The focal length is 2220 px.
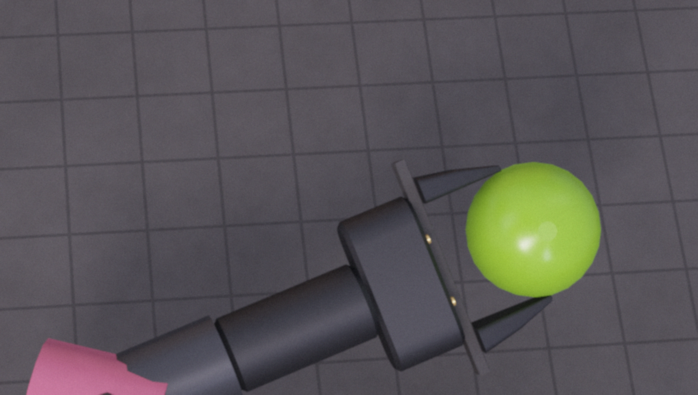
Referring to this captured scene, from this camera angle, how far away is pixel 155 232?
1.274 metres

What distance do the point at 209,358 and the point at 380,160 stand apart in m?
0.252

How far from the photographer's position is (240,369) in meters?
1.103

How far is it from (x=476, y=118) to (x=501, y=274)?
0.228 meters

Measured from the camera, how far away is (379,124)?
1321mm

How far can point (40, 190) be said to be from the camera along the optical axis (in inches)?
50.37

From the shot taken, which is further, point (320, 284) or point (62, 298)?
point (62, 298)

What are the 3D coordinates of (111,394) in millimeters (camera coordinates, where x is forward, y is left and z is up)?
(1085, 116, -96)

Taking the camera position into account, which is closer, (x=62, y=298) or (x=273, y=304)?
(x=273, y=304)

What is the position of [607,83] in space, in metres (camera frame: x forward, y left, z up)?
(1.349, -0.157, 0.069)

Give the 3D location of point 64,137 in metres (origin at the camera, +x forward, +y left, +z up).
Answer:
(1.297, 0.166, 0.035)

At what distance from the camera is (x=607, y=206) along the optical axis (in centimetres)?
131.0

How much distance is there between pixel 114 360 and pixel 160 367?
2.4 cm

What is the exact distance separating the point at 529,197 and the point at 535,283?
0.145 feet

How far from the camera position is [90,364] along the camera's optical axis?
1.095 meters

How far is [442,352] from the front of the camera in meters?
1.129

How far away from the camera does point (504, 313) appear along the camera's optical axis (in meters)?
1.135

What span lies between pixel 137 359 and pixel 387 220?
142 millimetres

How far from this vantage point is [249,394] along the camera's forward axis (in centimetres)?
123.4

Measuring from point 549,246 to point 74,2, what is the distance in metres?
0.380
